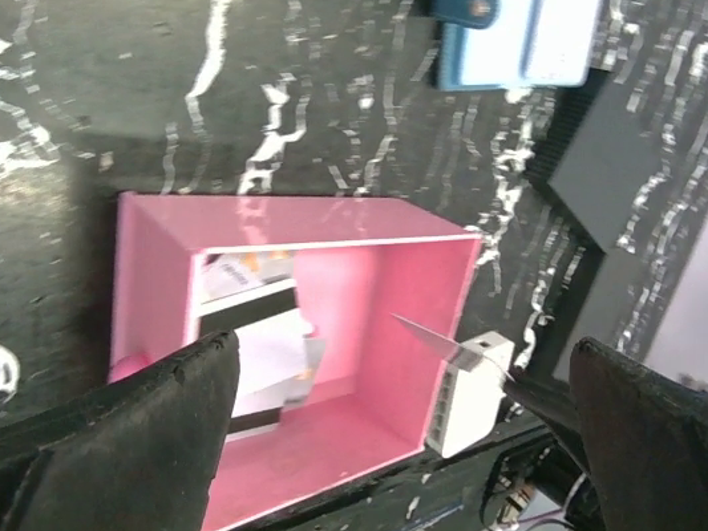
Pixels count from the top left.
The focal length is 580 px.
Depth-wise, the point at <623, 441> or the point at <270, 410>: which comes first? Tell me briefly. Should be the point at <623, 441>.
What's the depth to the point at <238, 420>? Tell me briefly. Approximately 33.3 cm.
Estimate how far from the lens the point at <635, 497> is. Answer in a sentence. The point at <635, 497> sits about 9.8 cm away.
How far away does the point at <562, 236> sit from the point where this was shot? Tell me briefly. About 52.3 cm from the camera.
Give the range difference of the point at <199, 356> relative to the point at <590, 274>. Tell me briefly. Approximately -42.3 cm.
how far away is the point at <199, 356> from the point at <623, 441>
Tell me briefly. ~8.8 cm
